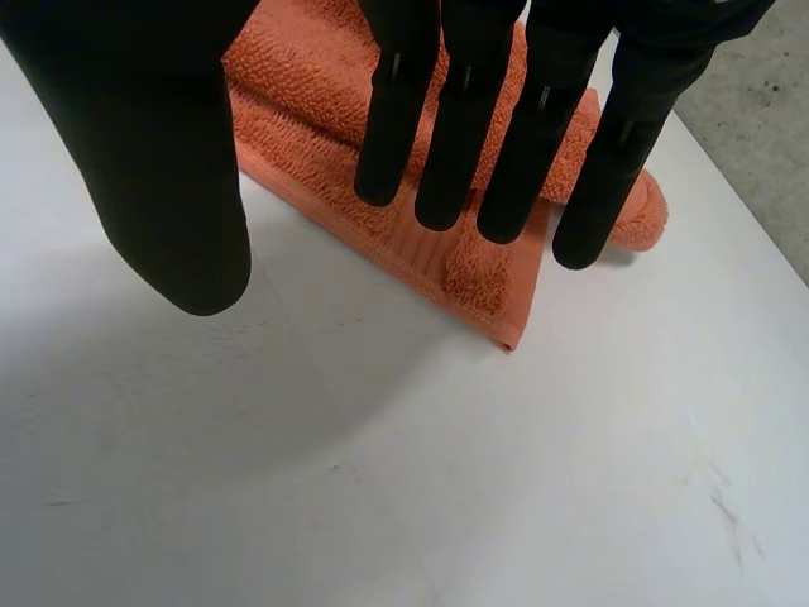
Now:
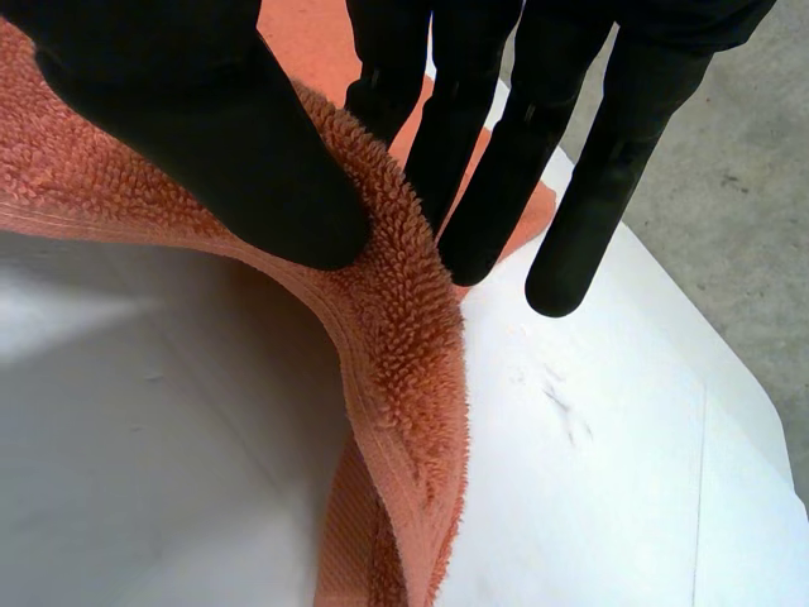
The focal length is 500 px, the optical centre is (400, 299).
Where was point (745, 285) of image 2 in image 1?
out of view
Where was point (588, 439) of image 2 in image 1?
[758, 561]
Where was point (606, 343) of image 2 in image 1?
[777, 435]
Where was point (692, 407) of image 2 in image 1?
out of view
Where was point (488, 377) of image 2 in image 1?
[651, 477]
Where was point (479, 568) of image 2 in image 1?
out of view
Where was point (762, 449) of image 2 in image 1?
out of view
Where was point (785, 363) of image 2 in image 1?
out of view
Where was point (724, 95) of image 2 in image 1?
out of view
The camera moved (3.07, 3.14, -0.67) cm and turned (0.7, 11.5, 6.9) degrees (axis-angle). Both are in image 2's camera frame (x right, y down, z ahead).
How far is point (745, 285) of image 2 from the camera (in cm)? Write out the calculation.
Match in image 1: out of view, so can't triangulate
Estimated depth: about 54.0 cm
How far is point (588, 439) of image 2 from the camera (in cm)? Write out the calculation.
Match in image 1: (758, 561)
Lens distortion: small
With the camera's turn undone = (758, 561) rotated by (-0.7, -11.5, -6.9) degrees = (650, 504)
Parallax in y = 504 - 439 = 65 px
Pixels from centre = 504 - 299 = 205 px
Depth = (focal length * move down - pixels from centre * move ahead) / parallax = (500 * 3.14 - 205 * (-0.67)) / 65 = (1570 - (-137.35)) / 65 = 1707.35 / 65 = 26.3 cm
